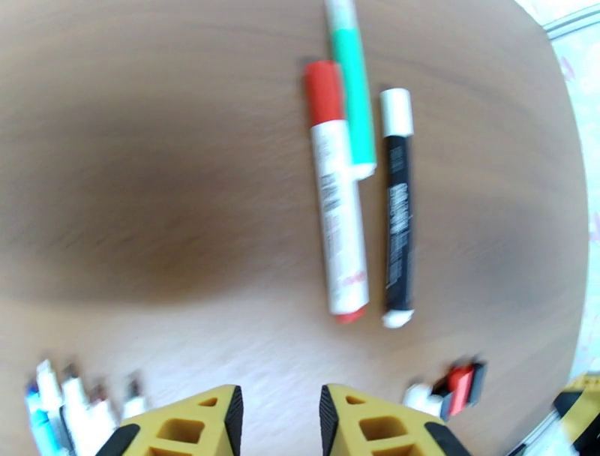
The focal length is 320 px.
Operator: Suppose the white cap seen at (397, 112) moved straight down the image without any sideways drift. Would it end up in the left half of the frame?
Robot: no
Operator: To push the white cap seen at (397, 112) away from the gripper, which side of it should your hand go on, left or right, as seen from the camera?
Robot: left
